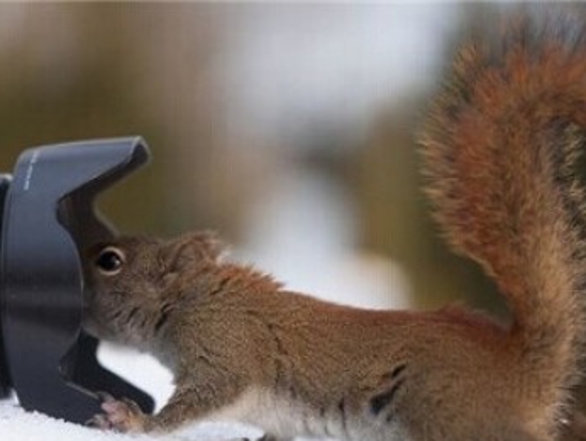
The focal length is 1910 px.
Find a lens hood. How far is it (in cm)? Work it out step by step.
Position in the image: (56, 273)
Endpoints: (49, 413), (66, 145)
Size in the image = √((66 − 49)² + (413 − 145)²) = 269 px
True size ≈ 10.6 cm
Depth = focal length × true size / size in the image = 1910 × 10.6 / 269 = 75.3 cm
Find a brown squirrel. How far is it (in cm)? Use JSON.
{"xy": [451, 348], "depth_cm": 71.8}
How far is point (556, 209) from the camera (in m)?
0.729
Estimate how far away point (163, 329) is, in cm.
80.4
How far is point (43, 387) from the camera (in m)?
0.756
